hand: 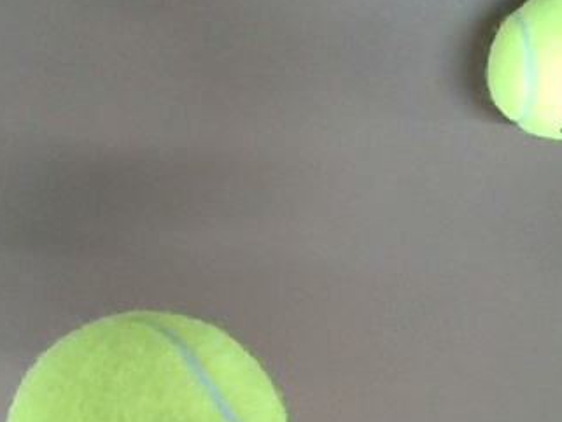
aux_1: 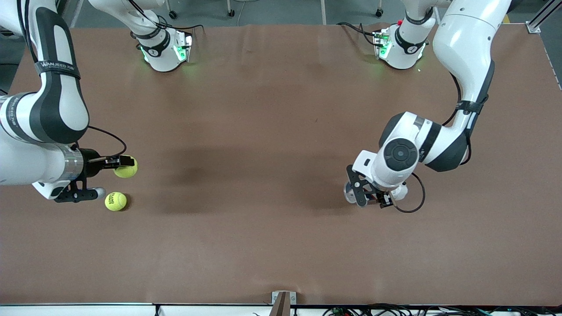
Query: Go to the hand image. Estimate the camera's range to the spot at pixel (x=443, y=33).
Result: 353mm
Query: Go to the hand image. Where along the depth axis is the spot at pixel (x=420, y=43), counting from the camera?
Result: 355mm
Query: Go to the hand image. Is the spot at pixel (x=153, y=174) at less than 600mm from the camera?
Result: yes
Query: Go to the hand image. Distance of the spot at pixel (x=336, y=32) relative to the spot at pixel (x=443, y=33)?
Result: 52mm
